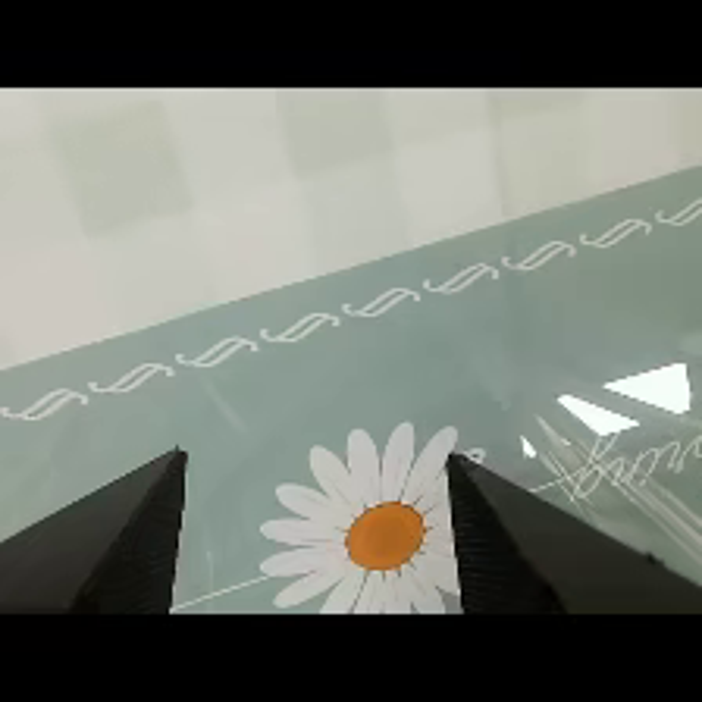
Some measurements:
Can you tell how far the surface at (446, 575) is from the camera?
36.7 cm

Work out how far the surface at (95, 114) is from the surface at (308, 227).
8.5 cm

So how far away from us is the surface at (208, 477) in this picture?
31.9 cm

